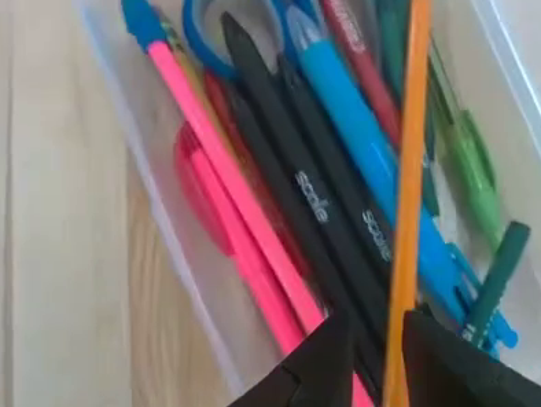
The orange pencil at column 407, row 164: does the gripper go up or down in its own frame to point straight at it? Up.
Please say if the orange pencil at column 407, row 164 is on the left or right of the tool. right
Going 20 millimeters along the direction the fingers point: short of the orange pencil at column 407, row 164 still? Yes.
